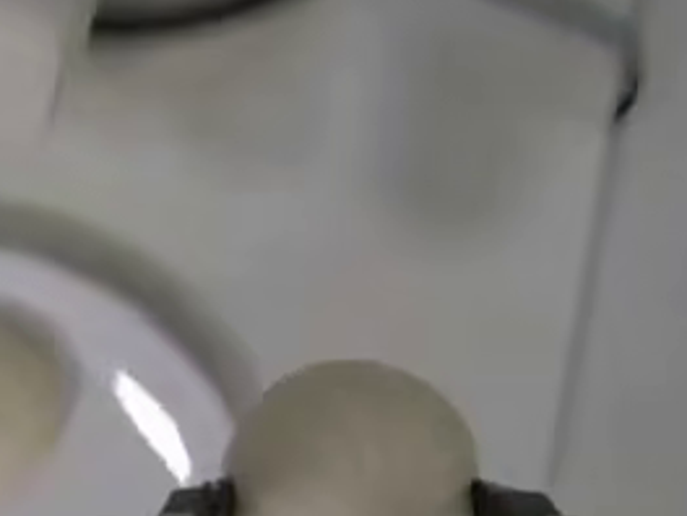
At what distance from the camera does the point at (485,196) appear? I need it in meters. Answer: About 0.531 meters.
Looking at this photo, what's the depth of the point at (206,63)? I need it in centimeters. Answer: The camera is 48.0 centimeters from the point at (206,63).
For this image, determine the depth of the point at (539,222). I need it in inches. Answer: 21.3 inches or so.
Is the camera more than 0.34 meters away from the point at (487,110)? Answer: Yes.
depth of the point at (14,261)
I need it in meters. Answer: The point at (14,261) sits about 0.434 meters away.
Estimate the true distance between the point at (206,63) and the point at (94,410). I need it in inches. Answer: Straight line: 7.8 inches.
